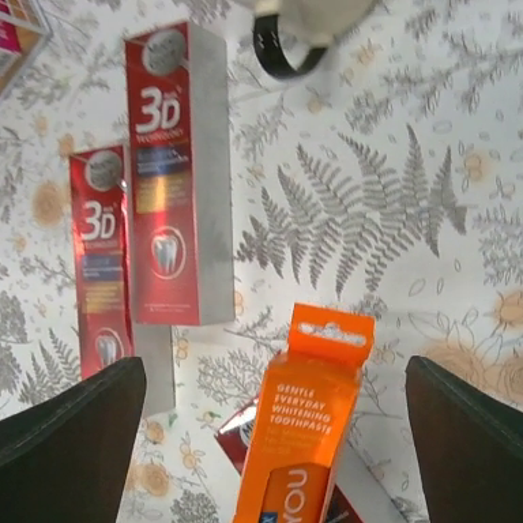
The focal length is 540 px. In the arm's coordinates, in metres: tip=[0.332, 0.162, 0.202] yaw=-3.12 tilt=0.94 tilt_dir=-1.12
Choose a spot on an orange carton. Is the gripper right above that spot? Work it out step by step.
Orange carton: pixel (309, 388)
Spot straight below the gripper: (364, 341)
Error right in the image ≈ -0.014 m
Error up in the image ≈ -0.017 m
Image right, in the arm's axes = (cos(yaw), sin(yaw)) = (cos(-3.12), sin(-3.12)) = (-1.000, -0.022)
Image up, in the arm's axes = (-sin(yaw), cos(yaw)) = (0.022, -1.000)
Move = error right × image right + error up × image up = -0.014 × (-1.000, -0.022) + (-0.017) × (0.022, -1.000) = (0.014, 0.017) m
Target = tip + move = (0.332, 0.162) + (0.014, 0.017) = (0.346, 0.179) m
Distance to move = √(0.014² + 0.017²) = 0.022 m
Lined up (within 0.02 m)? 0.022 ≥ 0.02, so no
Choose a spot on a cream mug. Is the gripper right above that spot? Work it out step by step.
Cream mug: pixel (319, 2)
Spot straight below the gripper: (364, 341)
Error right in the image ≈ -0.050 m
Error up in the image ≈ 0.169 m
Image right, in the arm's axes = (cos(yaw), sin(yaw)) = (cos(-3.12), sin(-3.12)) = (-1.000, -0.022)
Image up, in the arm's axes = (-sin(yaw), cos(yaw)) = (0.022, -1.000)
Move = error right × image right + error up × image up = -0.050 × (-1.000, -0.022) + 0.169 × (0.022, -1.000) = (0.054, -0.168) m
Target = tip + move = (0.332, 0.162) + (0.054, -0.168) = (0.386, -0.006) m
Distance to move = √(0.054² + (-0.168)²) = 0.176 m
Lined up (within 0.02 m)? 0.176 ≥ 0.02, so no
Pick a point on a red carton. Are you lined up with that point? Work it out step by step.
Red carton: pixel (176, 63)
Spot straight below the gripper: (364, 341)
Error right in the image ≈ -0.157 m
Error up in the image ≈ 0.161 m
Image right, in the arm's axes = (cos(yaw), sin(yaw)) = (cos(-3.12), sin(-3.12)) = (-1.000, -0.022)
Image up, in the arm's axes = (-sin(yaw), cos(yaw)) = (0.022, -1.000)
Move = error right × image right + error up × image up = -0.157 × (-1.000, -0.022) + 0.161 × (0.022, -1.000) = (0.161, -0.158) m
Target = tip + move = (0.332, 0.162) + (0.161, -0.158) = (0.493, 0.004) m
Distance to move = √(0.161² + (-0.158)²) = 0.226 m
Lined up (within 0.02 m)? 0.226 ≥ 0.02, so no
